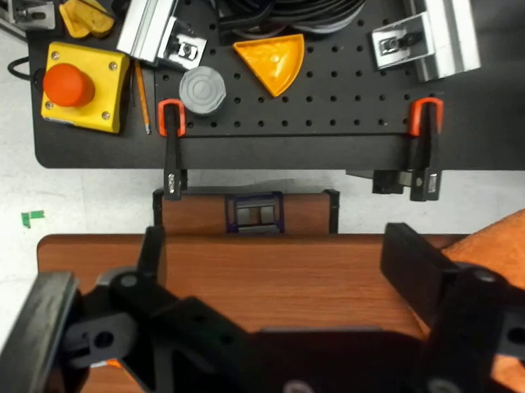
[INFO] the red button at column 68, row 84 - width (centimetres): 4
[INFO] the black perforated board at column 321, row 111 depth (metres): 0.43
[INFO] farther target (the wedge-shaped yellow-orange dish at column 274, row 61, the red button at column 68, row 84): wedge-shaped yellow-orange dish
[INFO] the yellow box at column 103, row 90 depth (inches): 15
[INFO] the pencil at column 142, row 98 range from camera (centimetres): 43
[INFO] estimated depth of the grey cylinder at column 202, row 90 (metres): 0.37
